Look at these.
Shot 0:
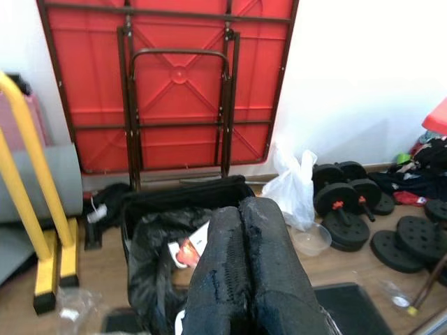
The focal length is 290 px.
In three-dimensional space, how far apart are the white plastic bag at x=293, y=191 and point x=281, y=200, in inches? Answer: 2.6 inches
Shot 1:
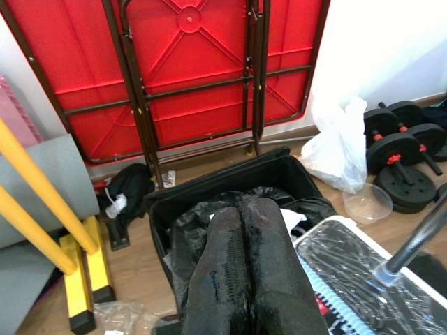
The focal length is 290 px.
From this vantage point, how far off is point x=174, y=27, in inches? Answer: 30.4 inches
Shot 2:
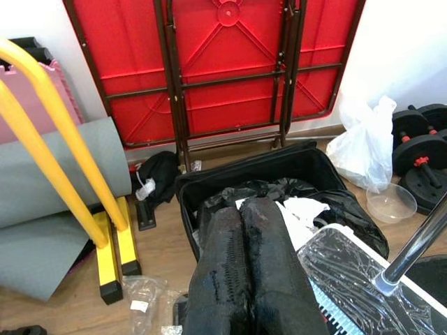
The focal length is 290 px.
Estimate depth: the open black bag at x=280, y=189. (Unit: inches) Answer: 34.2 inches
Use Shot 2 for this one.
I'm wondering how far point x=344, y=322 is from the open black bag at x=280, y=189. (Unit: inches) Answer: 19.5 inches
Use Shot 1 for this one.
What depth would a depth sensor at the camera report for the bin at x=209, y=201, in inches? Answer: 33.7 inches
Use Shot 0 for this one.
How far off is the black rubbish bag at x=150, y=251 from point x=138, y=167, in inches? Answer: 16.1 inches
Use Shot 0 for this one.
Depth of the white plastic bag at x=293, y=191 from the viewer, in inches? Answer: 52.7 inches
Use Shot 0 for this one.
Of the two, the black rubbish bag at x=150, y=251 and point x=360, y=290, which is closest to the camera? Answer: The black rubbish bag at x=150, y=251
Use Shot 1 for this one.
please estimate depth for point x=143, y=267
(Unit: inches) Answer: 38.2 inches
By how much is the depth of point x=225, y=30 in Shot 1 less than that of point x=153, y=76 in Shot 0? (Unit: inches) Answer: 9.3 inches
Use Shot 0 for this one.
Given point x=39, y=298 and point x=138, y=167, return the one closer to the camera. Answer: Point x=39, y=298
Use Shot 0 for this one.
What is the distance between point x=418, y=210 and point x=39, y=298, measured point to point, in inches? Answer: 70.4 inches
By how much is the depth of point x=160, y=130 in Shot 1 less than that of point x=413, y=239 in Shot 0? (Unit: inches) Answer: 10.5 inches
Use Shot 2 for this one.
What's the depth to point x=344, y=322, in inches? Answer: 15.6 inches
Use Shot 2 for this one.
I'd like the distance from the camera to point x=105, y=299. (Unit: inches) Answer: 34.2 inches
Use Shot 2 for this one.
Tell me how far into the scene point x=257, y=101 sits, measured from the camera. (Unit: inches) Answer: 41.7 inches
